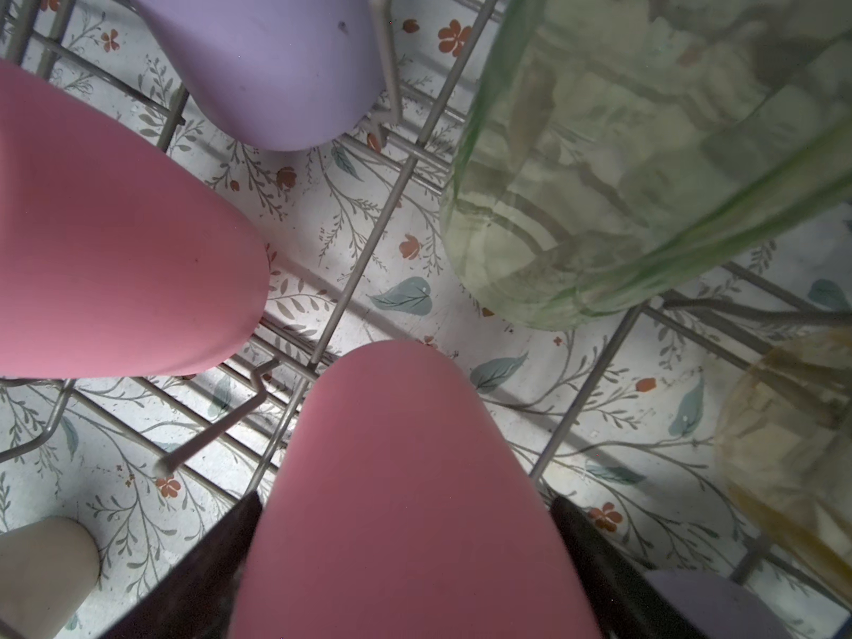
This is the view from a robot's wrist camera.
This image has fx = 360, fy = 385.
For a straight-on approach to the pink plastic tumbler at (89,267), shift the end effector 7.1 centimetres left and 6.1 centimetres up.
